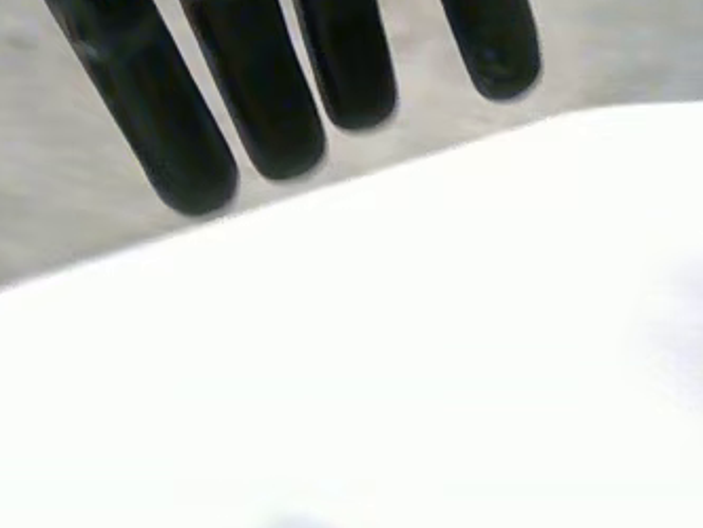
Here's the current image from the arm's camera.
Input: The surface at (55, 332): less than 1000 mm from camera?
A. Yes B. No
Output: A
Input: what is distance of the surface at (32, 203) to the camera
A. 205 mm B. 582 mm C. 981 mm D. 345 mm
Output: B
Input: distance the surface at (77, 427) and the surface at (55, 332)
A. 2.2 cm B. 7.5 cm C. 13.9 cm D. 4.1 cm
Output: C
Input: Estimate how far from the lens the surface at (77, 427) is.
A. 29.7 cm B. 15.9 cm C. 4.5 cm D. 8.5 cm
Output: A
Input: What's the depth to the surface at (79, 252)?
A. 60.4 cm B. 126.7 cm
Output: A
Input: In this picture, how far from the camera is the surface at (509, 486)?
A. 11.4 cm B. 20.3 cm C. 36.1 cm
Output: B
